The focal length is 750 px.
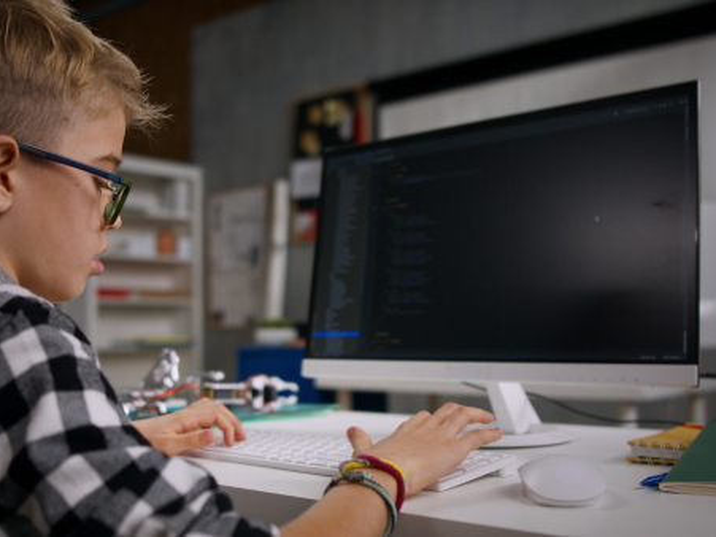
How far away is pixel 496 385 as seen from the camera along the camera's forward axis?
108 cm

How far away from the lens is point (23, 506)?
54 centimetres

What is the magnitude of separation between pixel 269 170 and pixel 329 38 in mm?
930

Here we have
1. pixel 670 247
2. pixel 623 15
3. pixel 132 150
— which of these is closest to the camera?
pixel 670 247

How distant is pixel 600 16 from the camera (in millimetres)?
3701

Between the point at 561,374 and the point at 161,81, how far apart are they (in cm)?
517

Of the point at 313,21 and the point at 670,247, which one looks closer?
the point at 670,247

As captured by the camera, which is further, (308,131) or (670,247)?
(308,131)

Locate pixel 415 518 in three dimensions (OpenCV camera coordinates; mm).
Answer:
(51, 223, 668)

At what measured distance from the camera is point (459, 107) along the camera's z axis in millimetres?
4115

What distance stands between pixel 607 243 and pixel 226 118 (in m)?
4.57

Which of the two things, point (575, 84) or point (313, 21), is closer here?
point (575, 84)

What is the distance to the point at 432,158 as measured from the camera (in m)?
1.14

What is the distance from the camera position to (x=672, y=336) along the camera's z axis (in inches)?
36.6

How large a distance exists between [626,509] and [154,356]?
15.5ft

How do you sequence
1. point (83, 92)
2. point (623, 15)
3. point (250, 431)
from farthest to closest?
point (623, 15) → point (250, 431) → point (83, 92)

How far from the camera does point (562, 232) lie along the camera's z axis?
1.02 m

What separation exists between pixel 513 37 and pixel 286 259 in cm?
194

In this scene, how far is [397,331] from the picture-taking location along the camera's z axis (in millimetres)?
1127

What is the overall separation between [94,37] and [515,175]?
1.92 feet

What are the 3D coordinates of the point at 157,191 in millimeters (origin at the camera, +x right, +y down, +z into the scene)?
(-1417, -546, 5224)

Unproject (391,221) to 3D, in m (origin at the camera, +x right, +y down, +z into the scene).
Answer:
(0.05, -0.07, 1.16)

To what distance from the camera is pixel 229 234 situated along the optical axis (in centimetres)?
508
